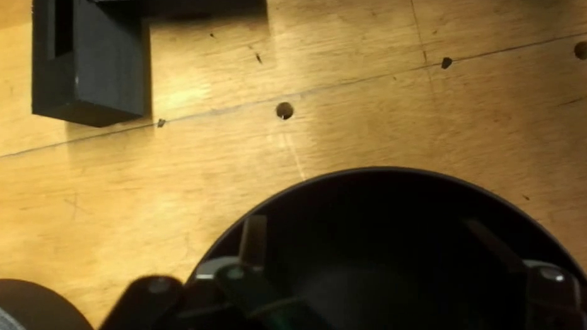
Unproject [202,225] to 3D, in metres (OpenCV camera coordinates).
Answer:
(-0.049, 0.033, 0.247)

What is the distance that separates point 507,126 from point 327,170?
0.316 feet

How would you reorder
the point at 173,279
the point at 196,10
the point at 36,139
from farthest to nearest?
the point at 36,139, the point at 196,10, the point at 173,279

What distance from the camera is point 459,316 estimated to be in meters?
0.223

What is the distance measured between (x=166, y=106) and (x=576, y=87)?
0.717ft

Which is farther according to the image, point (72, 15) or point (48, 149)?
point (48, 149)

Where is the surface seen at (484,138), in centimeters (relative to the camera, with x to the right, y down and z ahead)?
(10.0, -1.4, 24.6)

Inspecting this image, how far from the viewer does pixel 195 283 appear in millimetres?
123

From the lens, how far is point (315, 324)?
9.2cm

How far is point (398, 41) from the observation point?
256mm

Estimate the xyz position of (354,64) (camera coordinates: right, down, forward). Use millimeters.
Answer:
(33, -55, 255)

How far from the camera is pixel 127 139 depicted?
0.257 m

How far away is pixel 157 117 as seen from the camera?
25.7 centimetres

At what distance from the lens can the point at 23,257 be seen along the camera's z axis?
250 mm

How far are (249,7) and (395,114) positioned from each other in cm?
10.2

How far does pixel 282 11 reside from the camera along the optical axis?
262 millimetres

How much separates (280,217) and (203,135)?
0.287 feet

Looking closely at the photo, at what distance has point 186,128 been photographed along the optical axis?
25.6 centimetres

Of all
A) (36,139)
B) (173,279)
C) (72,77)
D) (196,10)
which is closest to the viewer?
(173,279)

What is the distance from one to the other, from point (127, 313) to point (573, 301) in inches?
3.98

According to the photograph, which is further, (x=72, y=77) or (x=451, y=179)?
(x=72, y=77)

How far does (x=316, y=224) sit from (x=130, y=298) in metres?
0.112

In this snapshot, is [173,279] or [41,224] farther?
[41,224]
